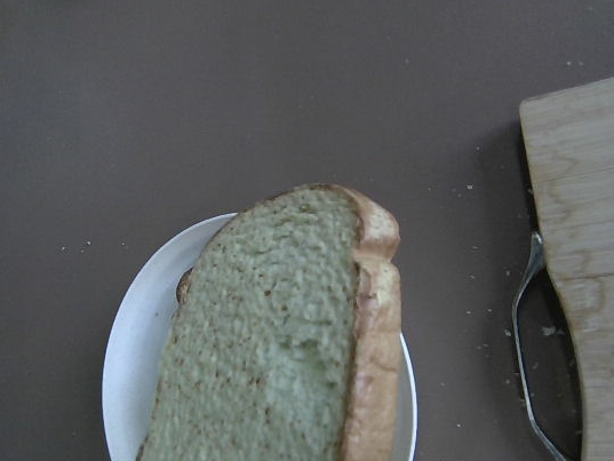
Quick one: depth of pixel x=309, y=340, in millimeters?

158 millimeters, roughly.

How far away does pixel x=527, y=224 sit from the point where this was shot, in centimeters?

It's 25.7 centimeters away.

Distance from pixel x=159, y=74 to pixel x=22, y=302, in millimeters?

213 millimeters or so.

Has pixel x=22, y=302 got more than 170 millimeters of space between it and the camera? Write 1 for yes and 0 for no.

1

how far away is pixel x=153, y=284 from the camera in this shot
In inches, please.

13.1 inches or so.

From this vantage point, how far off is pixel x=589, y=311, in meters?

About 0.221 meters.

